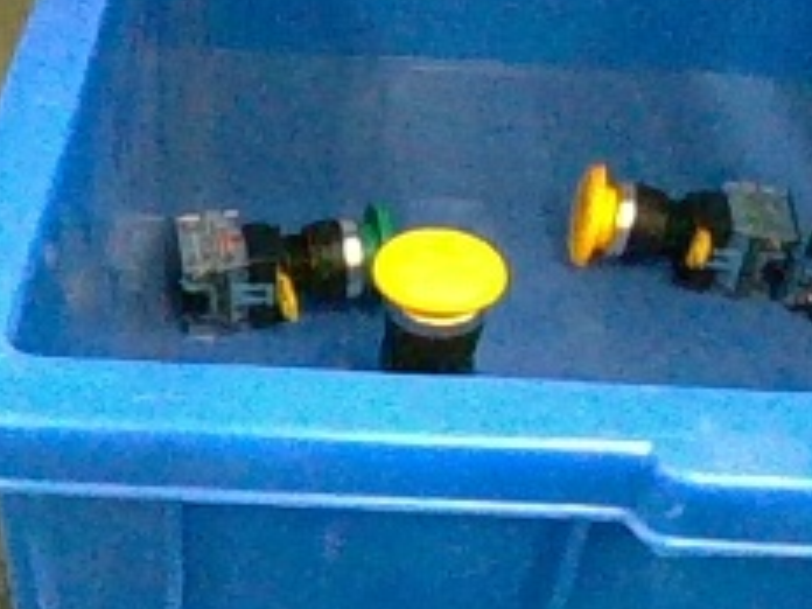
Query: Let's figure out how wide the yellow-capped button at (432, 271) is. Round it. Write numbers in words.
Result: four centimetres
